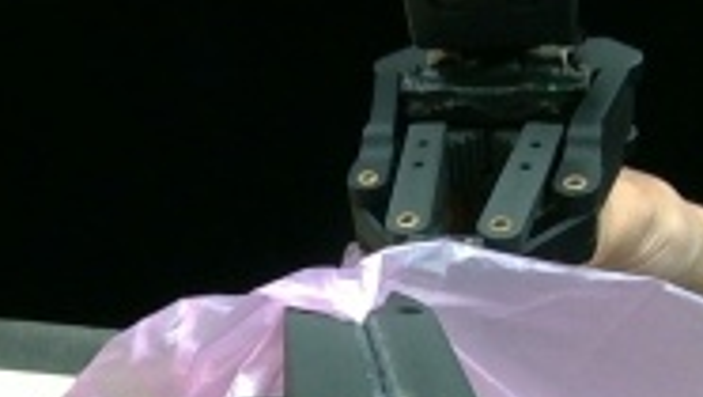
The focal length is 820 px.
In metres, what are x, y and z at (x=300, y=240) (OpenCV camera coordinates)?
(-0.089, 0.073, 1.400)

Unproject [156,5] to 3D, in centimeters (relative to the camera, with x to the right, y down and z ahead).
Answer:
(-30.2, -29.4, 128.3)

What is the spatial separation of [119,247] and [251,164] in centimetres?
30.9

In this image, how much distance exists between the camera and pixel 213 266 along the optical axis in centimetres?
144.7

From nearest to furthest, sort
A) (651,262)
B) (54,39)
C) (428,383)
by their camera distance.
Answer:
(428,383), (651,262), (54,39)

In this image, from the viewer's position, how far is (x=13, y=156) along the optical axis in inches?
55.74

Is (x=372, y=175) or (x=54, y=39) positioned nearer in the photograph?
(x=372, y=175)

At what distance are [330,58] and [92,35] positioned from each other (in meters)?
0.39

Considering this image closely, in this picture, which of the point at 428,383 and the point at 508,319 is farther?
the point at 508,319

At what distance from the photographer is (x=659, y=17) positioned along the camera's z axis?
4.049ft

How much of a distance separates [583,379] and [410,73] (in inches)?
5.76

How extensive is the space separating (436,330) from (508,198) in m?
0.11

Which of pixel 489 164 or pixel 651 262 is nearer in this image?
pixel 489 164

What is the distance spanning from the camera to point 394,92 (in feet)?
0.83

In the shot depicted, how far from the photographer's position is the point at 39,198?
4.724ft

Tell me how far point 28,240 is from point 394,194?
4.596ft

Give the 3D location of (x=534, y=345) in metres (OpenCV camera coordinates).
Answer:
(0.028, 0.023, 0.130)

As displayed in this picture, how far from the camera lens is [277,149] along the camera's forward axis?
1341mm

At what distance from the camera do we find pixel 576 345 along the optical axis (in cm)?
12.9

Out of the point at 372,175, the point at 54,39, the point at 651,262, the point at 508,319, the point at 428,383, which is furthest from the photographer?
the point at 54,39

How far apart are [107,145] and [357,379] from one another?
1362 mm

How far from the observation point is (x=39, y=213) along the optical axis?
1.46 metres

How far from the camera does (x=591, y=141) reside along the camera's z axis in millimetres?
222
